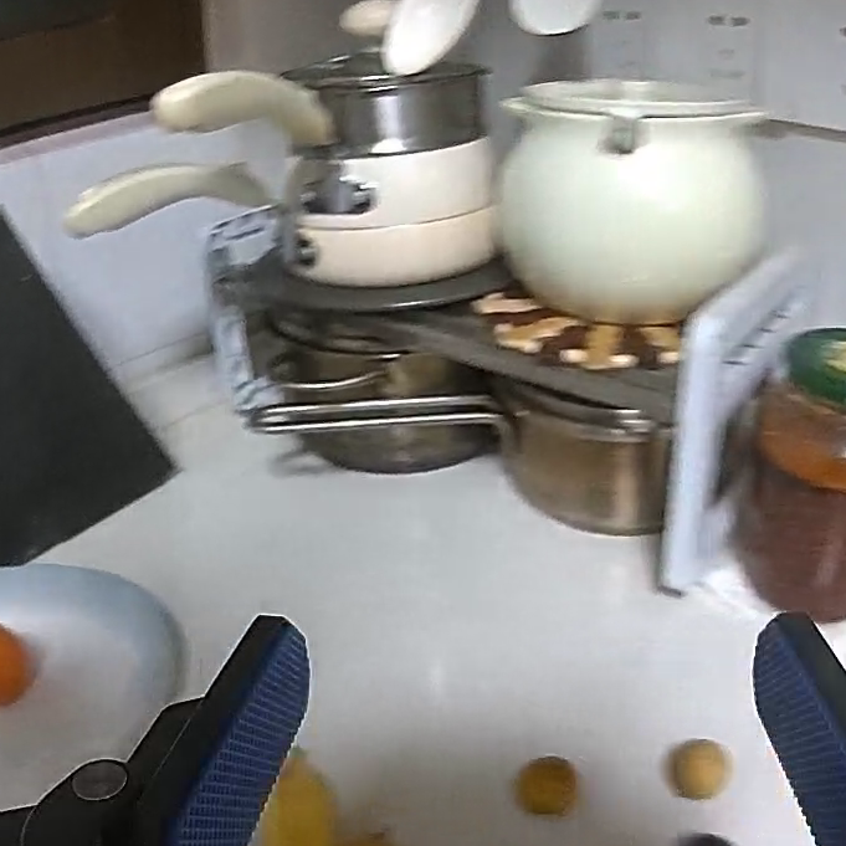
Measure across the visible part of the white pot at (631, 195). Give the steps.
Real size ≈ 15.2 cm
Edges: (500, 202), (764, 202)
Size in pixels = 764 - 500 = 264 px
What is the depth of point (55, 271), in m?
0.501
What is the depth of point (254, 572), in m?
0.446
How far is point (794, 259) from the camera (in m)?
0.430
